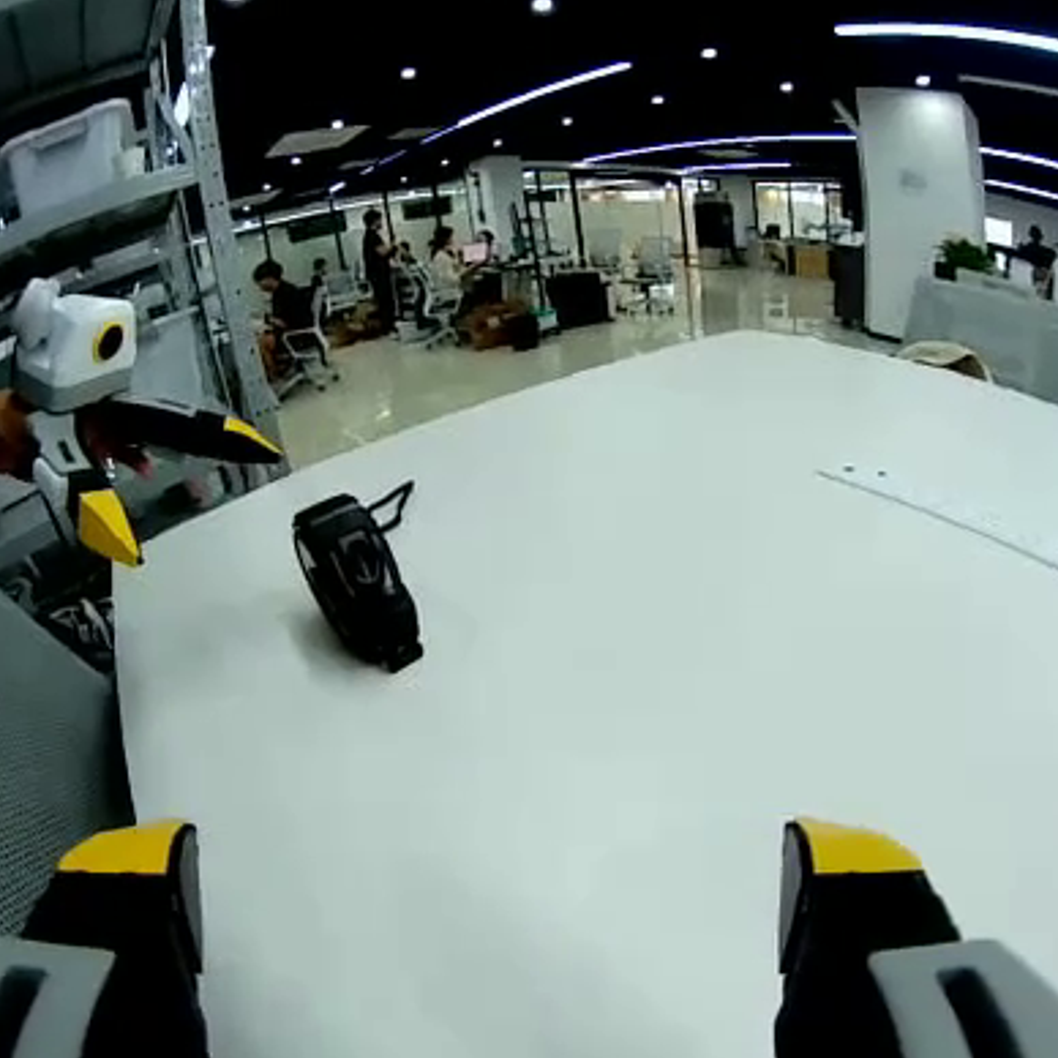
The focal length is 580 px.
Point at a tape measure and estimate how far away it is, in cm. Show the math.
Pixel: (355, 576)
Opposite edges: (352, 497), (361, 658)
Apparent size = √((361 − 352)² + (658 − 497)²) = 161 px
Actual size ≈ 9.5 cm
Depth = focal length × actual size ÷ apparent size = 580 × 9.5 ÷ 161 = 34.2 cm
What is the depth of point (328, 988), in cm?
16.8
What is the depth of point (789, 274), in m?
5.26
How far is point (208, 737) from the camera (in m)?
0.29
